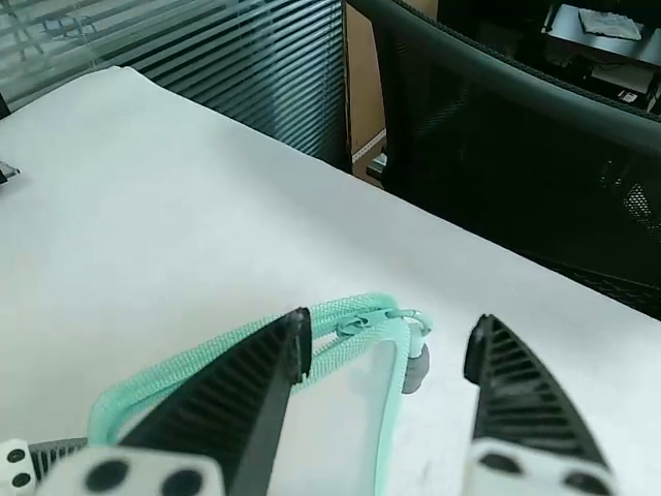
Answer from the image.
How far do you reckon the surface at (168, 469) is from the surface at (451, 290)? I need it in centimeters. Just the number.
44.3

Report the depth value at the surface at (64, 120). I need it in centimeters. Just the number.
64.1

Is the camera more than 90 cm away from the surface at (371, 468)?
No.

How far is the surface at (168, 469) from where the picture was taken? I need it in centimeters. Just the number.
7.5

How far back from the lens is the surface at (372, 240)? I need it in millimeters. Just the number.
533

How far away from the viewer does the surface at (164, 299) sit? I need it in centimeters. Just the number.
46.2

